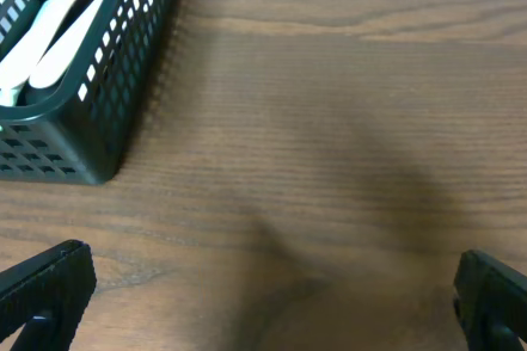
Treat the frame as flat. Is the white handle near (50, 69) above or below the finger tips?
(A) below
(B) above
B
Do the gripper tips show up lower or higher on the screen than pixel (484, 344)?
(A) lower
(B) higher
B
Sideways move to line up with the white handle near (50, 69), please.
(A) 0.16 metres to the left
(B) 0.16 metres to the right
A
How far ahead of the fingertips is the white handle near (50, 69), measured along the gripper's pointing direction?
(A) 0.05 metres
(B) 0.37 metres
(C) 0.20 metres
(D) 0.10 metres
C
